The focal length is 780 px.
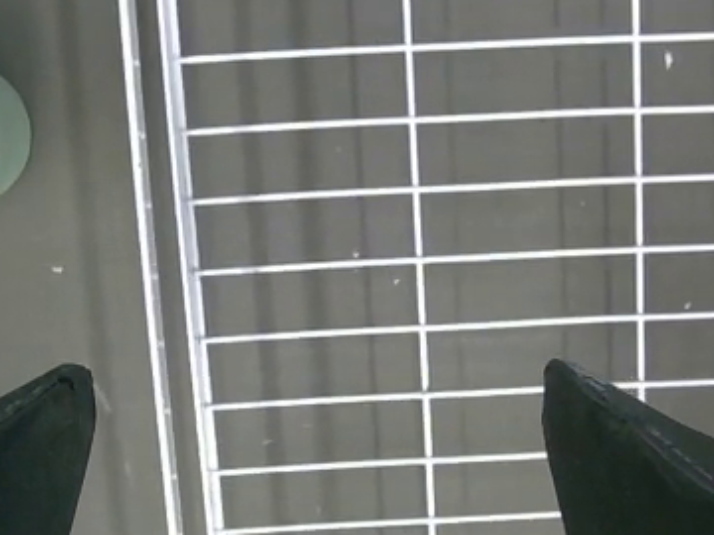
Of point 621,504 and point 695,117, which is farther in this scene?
point 695,117

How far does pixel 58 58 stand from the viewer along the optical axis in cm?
32.0

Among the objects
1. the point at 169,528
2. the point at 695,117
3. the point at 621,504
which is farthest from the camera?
the point at 695,117

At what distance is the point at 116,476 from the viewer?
1.125 feet

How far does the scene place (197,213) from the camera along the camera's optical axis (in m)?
0.332

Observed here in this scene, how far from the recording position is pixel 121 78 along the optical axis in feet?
1.057

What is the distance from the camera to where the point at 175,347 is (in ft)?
1.109

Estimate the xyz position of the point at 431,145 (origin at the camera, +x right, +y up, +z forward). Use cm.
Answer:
(3.1, 5.2, 33.4)

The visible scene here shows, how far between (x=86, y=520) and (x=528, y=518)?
0.202 m

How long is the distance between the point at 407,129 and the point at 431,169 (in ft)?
0.065

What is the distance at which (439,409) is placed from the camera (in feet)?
1.143

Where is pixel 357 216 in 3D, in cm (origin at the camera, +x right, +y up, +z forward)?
(0.0, 2.2, 33.6)

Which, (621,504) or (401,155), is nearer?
(621,504)

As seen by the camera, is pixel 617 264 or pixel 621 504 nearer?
pixel 621 504

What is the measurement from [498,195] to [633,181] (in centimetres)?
5.8

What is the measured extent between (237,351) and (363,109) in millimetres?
118

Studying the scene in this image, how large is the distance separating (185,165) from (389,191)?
0.087 metres

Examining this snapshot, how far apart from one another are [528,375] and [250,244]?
5.35 inches

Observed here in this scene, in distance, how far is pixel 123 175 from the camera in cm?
32.7

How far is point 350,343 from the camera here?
1.123ft

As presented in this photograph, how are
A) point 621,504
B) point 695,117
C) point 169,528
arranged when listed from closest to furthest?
point 621,504, point 169,528, point 695,117

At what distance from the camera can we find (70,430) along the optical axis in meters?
0.134

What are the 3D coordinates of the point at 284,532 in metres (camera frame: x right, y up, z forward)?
(-0.033, -0.121, 0.351)
